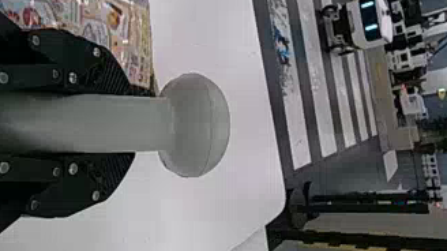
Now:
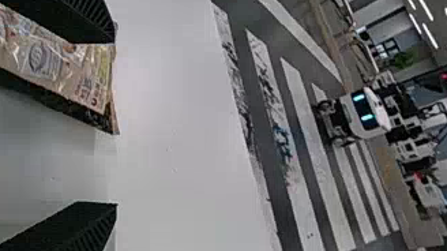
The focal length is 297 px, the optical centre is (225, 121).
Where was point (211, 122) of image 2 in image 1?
[237, 66]
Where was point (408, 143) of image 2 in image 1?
[404, 53]
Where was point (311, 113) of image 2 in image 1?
[314, 20]
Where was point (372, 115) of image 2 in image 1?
[377, 25]
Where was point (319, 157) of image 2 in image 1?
[316, 66]
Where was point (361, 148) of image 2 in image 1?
[358, 57]
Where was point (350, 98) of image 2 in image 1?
[358, 5]
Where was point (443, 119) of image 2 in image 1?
[446, 28]
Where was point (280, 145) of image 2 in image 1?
[280, 54]
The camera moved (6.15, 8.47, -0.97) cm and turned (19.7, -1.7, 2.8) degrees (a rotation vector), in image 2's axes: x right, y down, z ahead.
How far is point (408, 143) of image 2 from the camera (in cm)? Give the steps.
Same point in image 1: (404, 53)
Lens distortion: small
Corrected for the turn = (404, 53) rotated by (-19.7, 1.7, -2.8) degrees = (411, 147)
Shift in y = 147 - 143 = 4 px, too small to triangulate
Depth by eye ≈ 794.2 cm
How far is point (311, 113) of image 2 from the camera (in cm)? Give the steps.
Same point in image 1: (314, 20)
Lens distortion: small
Corrected for the turn = (314, 20) rotated by (-19.7, 1.7, -2.8) degrees = (316, 121)
Shift in y = 121 - 113 = 8 px, too small to triangulate
Depth by eye ≈ 372.6 cm
